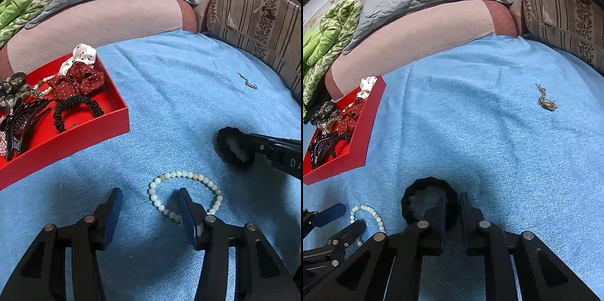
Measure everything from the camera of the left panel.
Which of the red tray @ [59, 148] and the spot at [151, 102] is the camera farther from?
It would be the spot at [151, 102].
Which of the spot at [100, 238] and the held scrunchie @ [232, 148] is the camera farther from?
It would be the held scrunchie @ [232, 148].
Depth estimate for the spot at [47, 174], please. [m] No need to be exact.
Depth: 0.13 m.
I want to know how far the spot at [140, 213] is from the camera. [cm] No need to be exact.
11 cm from the camera.
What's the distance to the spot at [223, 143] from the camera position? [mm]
Roughly 145 mm from the viewpoint.
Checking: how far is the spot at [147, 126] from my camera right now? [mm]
The spot at [147, 126] sits about 161 mm away.
